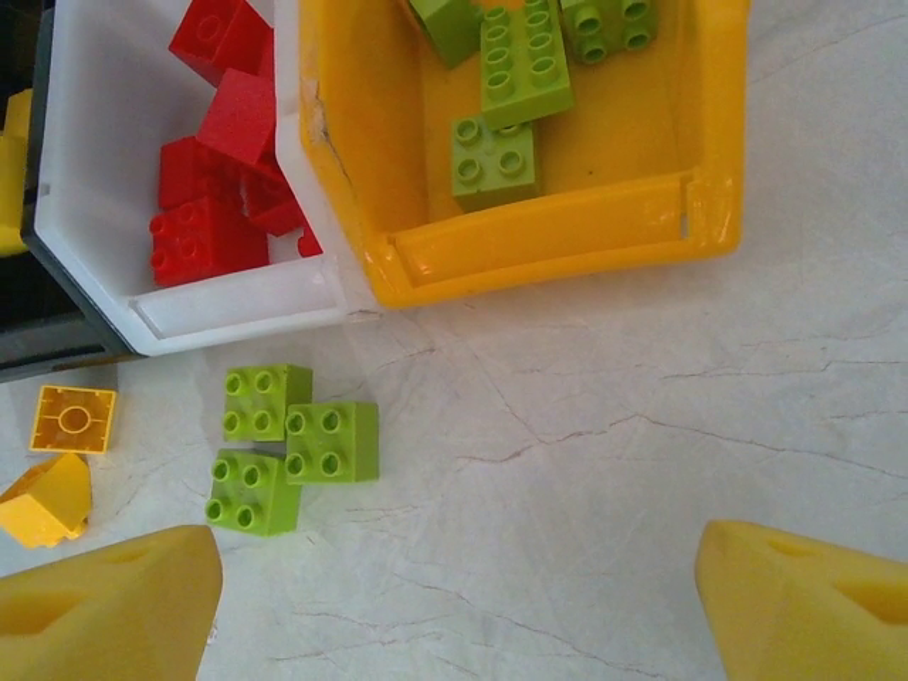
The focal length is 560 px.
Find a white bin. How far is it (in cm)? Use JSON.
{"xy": [124, 98], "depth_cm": 24.3}
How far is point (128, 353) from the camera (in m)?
0.247
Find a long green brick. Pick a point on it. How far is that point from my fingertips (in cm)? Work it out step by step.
Where the fingertips would meet: at (456, 552), depth: about 9.3 cm
Long green brick: at (525, 63), depth: about 19.8 cm
Ahead = object depth - fingertip depth = 19.8 - 9.3 = 10.5 cm
Right of the fingertips: about 2.6 cm
Down from the fingertips: about -13.5 cm
Straight-line distance = sqrt(ahead^2 + right^2 + down^2) = sqrt(10.5^2 + 2.6^2 + (-13.5)^2) = 17.3 cm
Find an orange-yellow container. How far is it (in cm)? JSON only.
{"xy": [644, 159], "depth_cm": 20.5}
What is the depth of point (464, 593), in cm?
20.7
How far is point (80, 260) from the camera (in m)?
0.215
